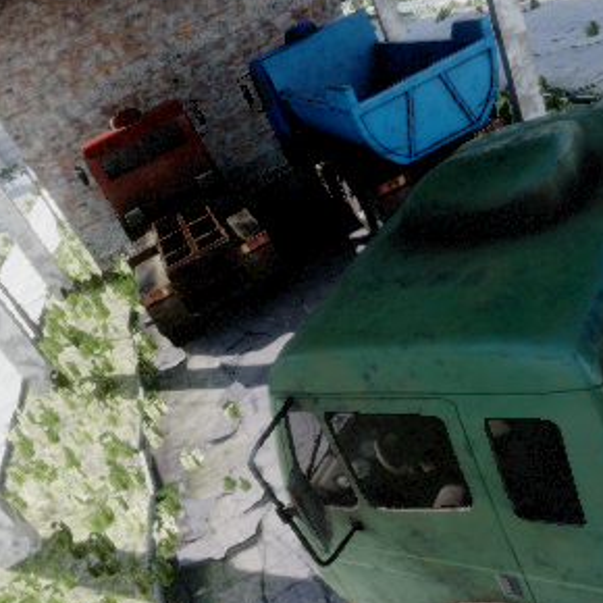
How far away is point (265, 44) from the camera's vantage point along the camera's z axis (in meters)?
21.9

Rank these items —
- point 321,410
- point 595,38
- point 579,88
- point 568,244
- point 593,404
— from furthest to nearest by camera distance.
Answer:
point 595,38
point 579,88
point 321,410
point 568,244
point 593,404

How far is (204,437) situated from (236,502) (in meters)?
2.06

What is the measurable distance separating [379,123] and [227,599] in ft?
27.3

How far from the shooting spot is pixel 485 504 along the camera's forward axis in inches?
121

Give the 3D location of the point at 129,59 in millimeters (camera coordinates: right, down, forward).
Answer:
(-4832, -6775, 21129)

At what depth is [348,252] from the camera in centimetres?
1476

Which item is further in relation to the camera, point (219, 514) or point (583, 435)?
point (219, 514)

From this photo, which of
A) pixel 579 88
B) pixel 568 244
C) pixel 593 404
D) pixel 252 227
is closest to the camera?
pixel 593 404

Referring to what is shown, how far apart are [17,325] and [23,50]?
30.7ft

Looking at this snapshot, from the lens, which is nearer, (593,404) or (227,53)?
(593,404)

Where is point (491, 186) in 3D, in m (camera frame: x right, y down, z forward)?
(0.98, -0.56, 3.41)

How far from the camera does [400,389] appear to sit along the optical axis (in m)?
3.00

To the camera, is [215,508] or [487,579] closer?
[487,579]

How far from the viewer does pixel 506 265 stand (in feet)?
10.2

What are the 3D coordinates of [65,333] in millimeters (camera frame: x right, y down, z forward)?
(-6114, 1018, 18180)

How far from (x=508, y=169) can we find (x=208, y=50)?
1967 cm

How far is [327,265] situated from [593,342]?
1219cm

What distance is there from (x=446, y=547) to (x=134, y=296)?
1499 cm

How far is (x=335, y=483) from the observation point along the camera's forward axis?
13.5 feet

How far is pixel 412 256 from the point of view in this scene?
367 centimetres

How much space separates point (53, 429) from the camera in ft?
41.9

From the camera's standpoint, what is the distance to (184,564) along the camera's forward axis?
313 inches
